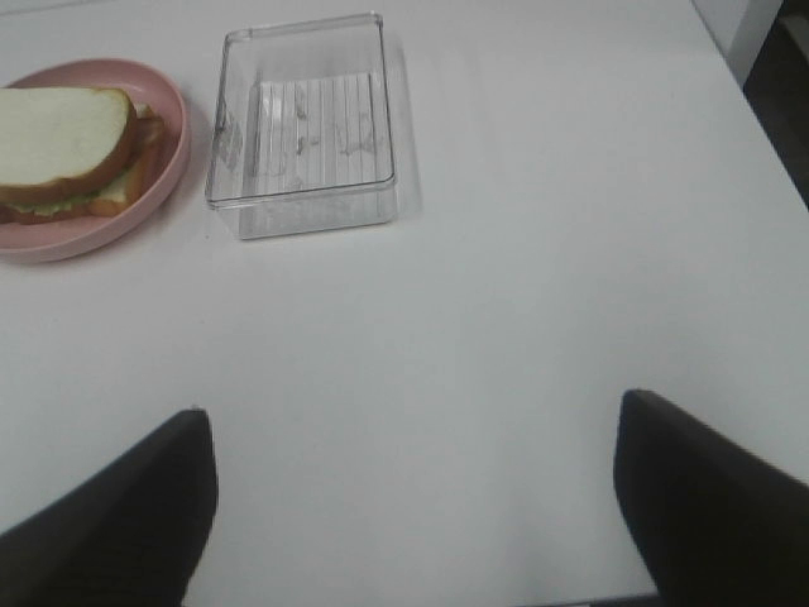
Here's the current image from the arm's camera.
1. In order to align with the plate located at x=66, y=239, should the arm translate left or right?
left
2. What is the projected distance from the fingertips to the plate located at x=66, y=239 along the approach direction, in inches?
14.1 inches
